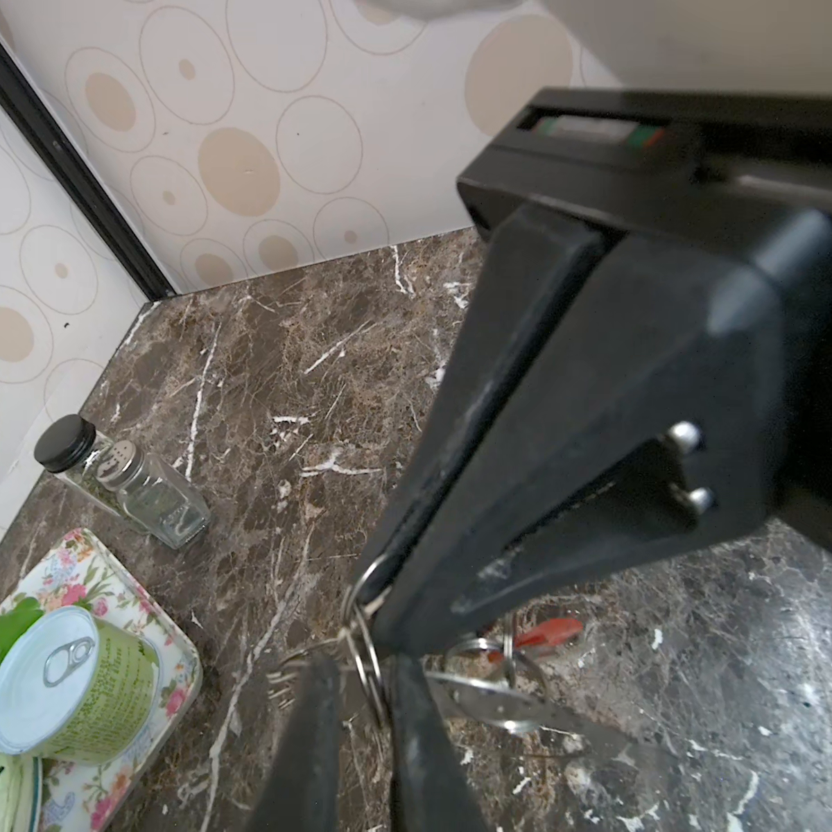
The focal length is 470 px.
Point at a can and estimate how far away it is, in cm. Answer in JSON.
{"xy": [73, 695], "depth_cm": 26.4}
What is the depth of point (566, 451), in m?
0.068
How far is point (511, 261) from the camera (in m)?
0.083
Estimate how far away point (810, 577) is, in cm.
23.6
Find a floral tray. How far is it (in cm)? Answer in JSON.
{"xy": [78, 573], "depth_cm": 40.0}
